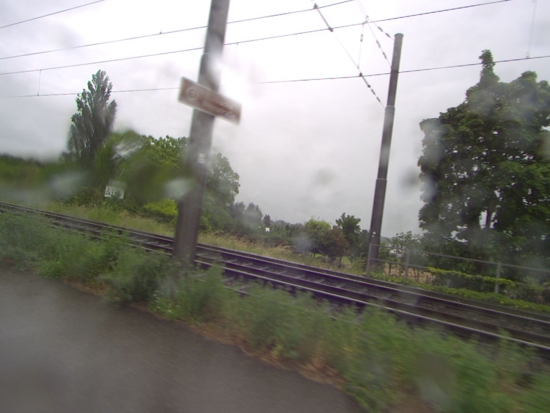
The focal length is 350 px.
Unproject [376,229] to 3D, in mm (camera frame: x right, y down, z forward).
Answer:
(3722, 813, 12701)

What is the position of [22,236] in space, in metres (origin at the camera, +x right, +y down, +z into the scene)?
(-4.71, 0.55, 6.68)

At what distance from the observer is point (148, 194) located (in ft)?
140

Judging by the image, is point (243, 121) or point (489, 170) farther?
point (489, 170)

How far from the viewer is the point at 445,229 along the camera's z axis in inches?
478

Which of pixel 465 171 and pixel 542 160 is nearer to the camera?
pixel 542 160

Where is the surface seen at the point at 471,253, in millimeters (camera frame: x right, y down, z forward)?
(7012, 1614, 12269)

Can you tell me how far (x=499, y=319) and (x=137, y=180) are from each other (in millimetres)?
42476

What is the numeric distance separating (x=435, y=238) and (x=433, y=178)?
2.15 m

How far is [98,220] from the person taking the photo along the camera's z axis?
760 inches

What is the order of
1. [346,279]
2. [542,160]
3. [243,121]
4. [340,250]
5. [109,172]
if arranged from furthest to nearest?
[109,172] > [340,250] > [542,160] > [346,279] > [243,121]

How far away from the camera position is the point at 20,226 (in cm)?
629

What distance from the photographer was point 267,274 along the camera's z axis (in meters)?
9.85

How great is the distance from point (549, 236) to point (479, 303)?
632cm

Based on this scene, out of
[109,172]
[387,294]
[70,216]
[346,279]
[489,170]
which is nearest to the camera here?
[387,294]

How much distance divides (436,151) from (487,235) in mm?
3422

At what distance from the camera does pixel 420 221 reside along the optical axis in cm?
1325

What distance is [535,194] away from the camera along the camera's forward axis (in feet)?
36.9

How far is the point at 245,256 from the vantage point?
13.3 meters

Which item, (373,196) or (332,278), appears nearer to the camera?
(332,278)

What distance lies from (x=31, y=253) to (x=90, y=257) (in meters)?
1.82

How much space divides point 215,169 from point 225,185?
415 cm

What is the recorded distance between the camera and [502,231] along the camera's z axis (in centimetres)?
1172
